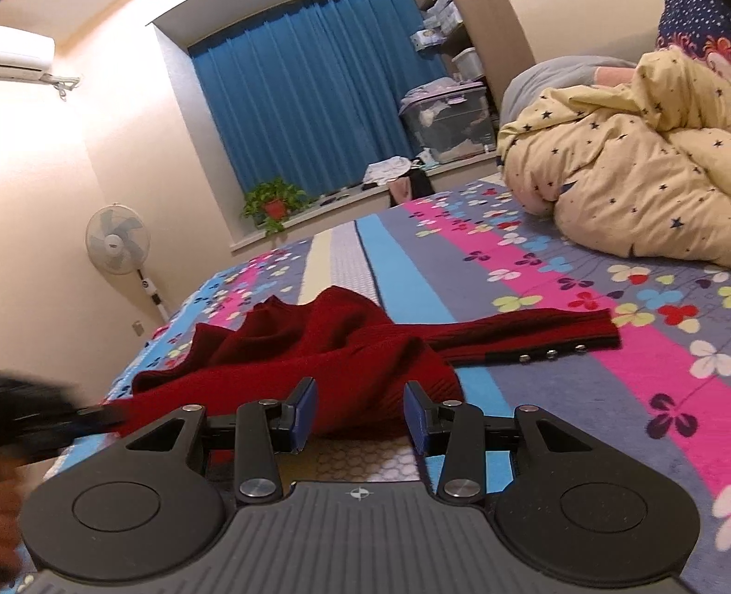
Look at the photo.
Operator: When you look at this picture and think about how far things are from the camera, which would you say is nearer, the spot at (333, 300) or the spot at (286, 41)?
Robot: Of the spot at (333, 300) and the spot at (286, 41), nearest the camera position is the spot at (333, 300).
Operator: Which is the more faraway one, the spot at (395, 426) or the spot at (355, 287)?
Robot: Of the spot at (395, 426) and the spot at (355, 287), the one sitting further away is the spot at (355, 287).
Operator: camera distance: the spot at (107, 107) less than the spot at (492, 437)?
Robot: no
Operator: What's the 3D distance the spot at (286, 41) to the spot at (439, 175)? Roughly is fine.
Robot: The straight-line distance between the spot at (286, 41) and the spot at (439, 175) is 162 centimetres.
